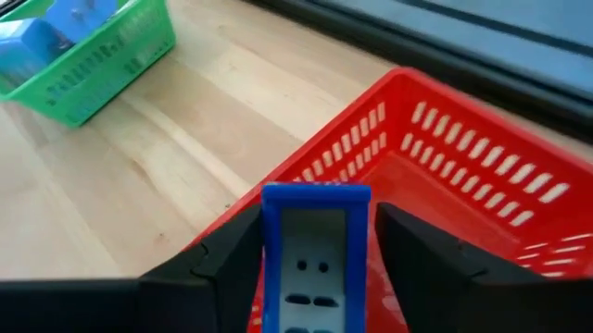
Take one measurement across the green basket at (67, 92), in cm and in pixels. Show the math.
Real span ≈ 13.1 cm
Opposite edges: (36, 110), (169, 18)
Span in pixels = √((169 − 36)² + (110 − 18)²) = 162 px
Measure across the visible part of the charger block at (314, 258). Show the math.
Real span ≈ 3.1 cm
Opposite edges: (265, 258), (365, 258)
Span in pixels = 365 − 265 = 100 px
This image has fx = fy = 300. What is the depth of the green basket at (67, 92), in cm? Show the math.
Depth = focal length × real span ÷ span in pixels = 300 × 13.1 ÷ 162 = 24.3 cm
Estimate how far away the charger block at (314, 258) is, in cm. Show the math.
Depth = focal length × real span ÷ span in pixels = 300 × 3.1 ÷ 100 = 9.3 cm
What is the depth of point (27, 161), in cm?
25.0
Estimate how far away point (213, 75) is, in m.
0.265
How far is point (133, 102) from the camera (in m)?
0.265
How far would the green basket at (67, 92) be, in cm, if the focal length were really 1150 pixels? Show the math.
Depth = focal length × real span ÷ span in pixels = 1150 × 13.1 ÷ 162 = 93.0 cm
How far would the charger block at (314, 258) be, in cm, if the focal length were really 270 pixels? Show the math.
Depth = focal length × real span ÷ span in pixels = 270 × 3.1 ÷ 100 = 8.4 cm
